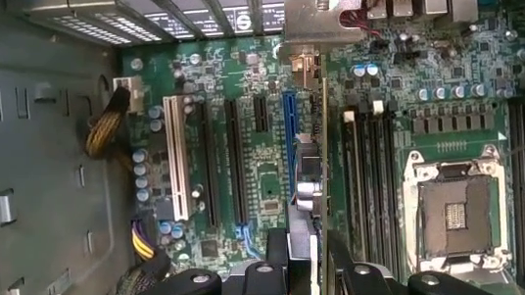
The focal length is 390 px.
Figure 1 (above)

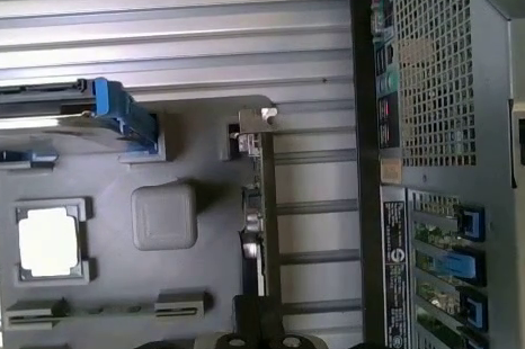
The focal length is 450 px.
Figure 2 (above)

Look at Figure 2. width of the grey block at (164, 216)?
29 millimeters.
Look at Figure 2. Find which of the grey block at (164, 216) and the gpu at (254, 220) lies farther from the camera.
The gpu.
